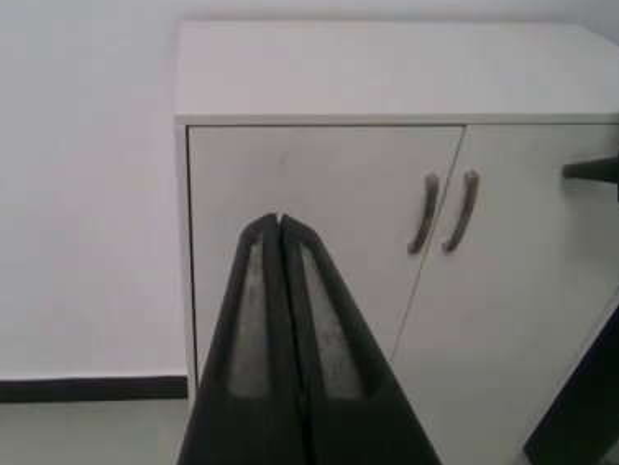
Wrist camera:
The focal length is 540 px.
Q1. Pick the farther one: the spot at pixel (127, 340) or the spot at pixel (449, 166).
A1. the spot at pixel (127, 340)

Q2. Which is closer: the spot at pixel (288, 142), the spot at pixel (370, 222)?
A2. the spot at pixel (288, 142)

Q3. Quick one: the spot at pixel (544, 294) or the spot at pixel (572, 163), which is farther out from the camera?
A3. the spot at pixel (544, 294)

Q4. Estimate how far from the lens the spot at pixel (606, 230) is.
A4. about 0.632 meters

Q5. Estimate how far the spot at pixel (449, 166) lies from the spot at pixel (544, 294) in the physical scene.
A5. about 0.243 meters

